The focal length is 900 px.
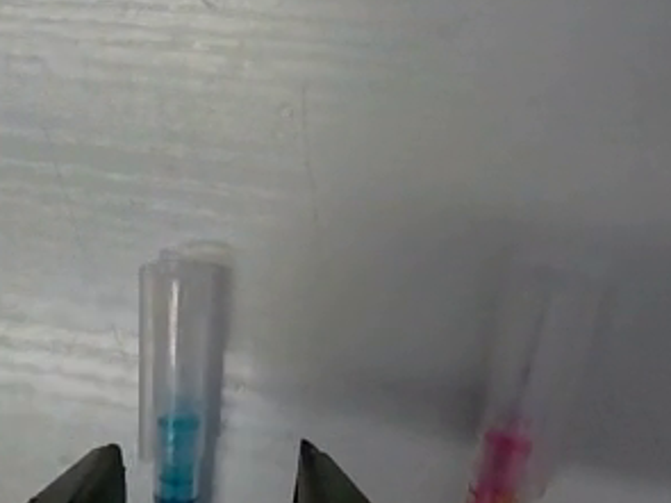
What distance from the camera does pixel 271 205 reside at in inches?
6.61

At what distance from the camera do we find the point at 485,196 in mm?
162

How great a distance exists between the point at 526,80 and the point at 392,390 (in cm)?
6.0

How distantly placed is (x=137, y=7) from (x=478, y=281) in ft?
0.26

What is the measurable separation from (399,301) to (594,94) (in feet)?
0.16

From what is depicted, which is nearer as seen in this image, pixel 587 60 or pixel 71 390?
pixel 587 60

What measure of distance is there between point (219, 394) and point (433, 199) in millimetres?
57

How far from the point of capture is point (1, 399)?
0.18 meters

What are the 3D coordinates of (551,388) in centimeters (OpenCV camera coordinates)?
(4.0, 2.5, 16.8)

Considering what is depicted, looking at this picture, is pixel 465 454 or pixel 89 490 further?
pixel 465 454

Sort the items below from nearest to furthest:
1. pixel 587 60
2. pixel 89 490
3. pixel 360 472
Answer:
pixel 89 490
pixel 587 60
pixel 360 472

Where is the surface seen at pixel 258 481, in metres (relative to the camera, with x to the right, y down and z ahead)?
(-0.016, 0.047, 0.181)

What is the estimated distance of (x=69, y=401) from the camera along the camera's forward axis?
18.3 cm

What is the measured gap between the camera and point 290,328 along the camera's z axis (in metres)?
0.17

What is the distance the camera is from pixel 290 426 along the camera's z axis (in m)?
0.18

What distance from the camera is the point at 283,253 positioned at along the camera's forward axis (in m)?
0.17

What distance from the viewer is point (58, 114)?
17.0cm

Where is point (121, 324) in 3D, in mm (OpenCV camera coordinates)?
(-43, 15, 177)

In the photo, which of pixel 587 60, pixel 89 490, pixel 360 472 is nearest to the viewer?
pixel 89 490

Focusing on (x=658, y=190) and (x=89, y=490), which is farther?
(x=658, y=190)

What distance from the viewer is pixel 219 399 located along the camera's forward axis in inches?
7.01
